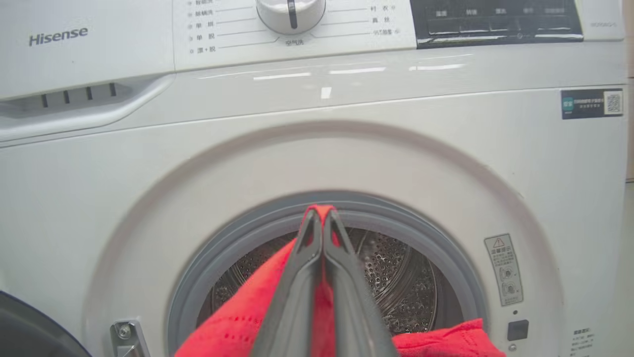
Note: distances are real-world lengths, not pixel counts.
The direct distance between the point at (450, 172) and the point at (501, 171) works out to 4.2 centimetres.
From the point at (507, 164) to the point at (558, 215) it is 7.5 centimetres.
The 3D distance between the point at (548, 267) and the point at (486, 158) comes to 13.1 centimetres.
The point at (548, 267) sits 22.6 centimetres from the camera.
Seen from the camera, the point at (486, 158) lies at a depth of 20.5 centimetres.
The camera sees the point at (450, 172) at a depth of 21.8 centimetres.
